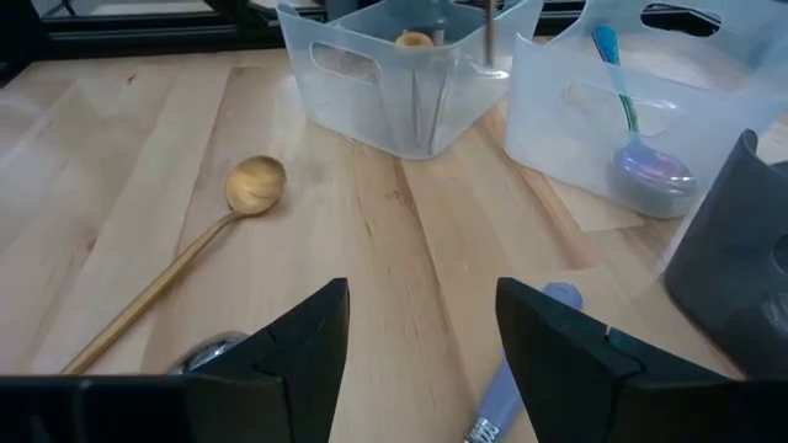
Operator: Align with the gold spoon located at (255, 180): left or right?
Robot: left
